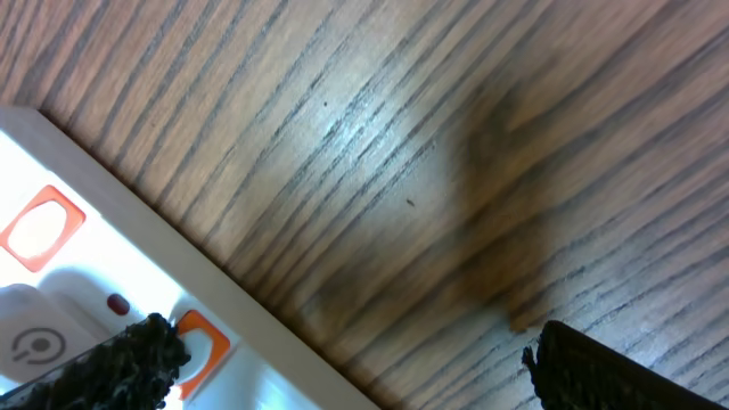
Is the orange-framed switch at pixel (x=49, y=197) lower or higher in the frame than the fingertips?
higher
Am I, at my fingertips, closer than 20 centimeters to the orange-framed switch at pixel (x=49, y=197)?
yep
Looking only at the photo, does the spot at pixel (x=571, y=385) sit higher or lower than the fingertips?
lower
